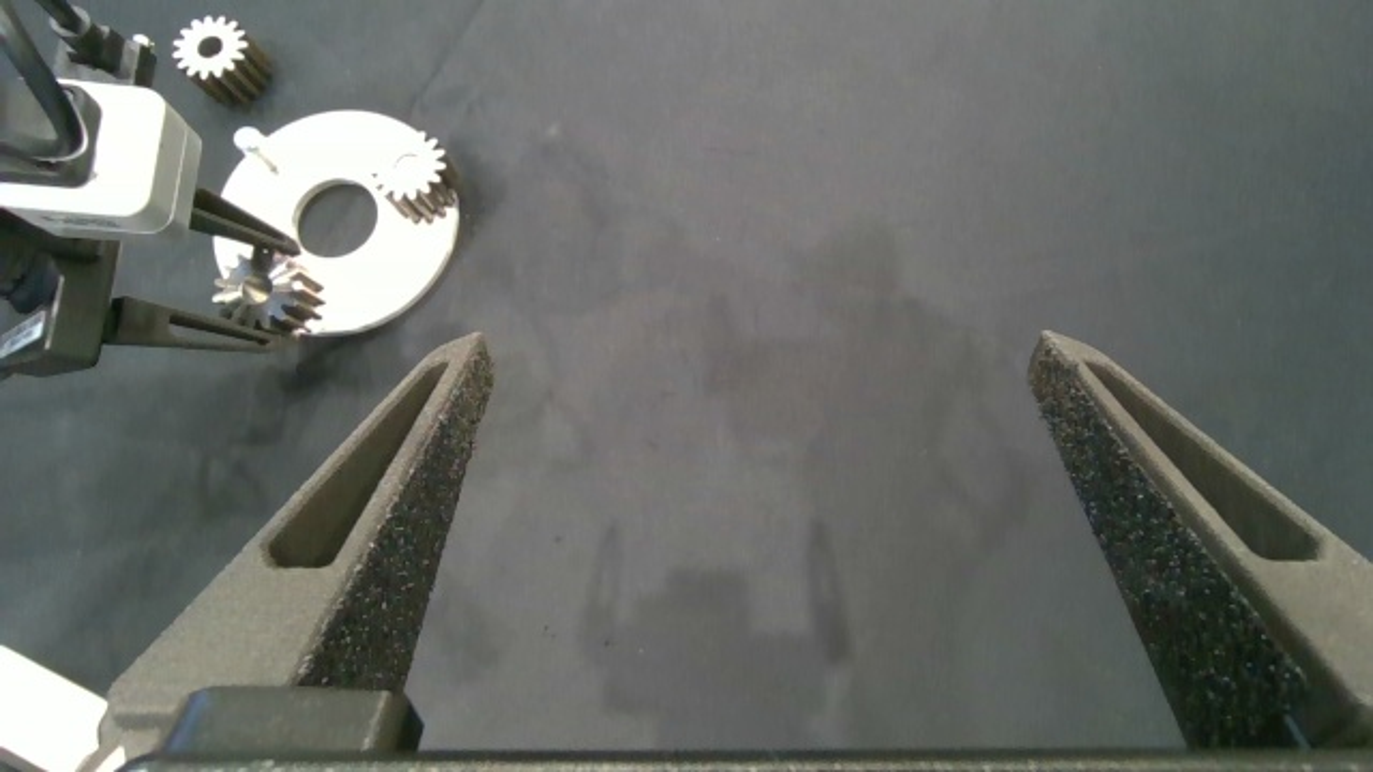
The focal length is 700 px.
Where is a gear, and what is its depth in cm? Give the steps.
Position in the image: (417, 183)
Endpoints: (400, 157), (447, 207)
Apparent size = √((447 − 400)² + (207 − 157)²) = 69 px
True size ≈ 3.7 cm
Distance from the camera = focal length × true size / apparent size = 700 × 3.7 / 69 = 37.5 cm
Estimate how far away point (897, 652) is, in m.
0.350
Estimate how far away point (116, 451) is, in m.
0.378
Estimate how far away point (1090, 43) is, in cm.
43.4
